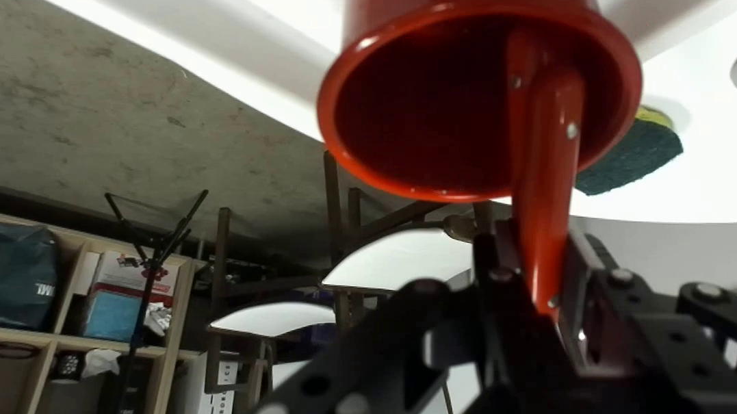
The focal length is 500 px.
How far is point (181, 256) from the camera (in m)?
2.050
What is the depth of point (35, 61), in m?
1.227
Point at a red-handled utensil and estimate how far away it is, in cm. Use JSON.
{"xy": [551, 189], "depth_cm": 13.3}
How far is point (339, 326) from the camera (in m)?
1.519
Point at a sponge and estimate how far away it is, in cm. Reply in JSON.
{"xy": [629, 158], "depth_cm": 27.9}
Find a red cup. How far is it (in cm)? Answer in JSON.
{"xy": [384, 175], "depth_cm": 16.5}
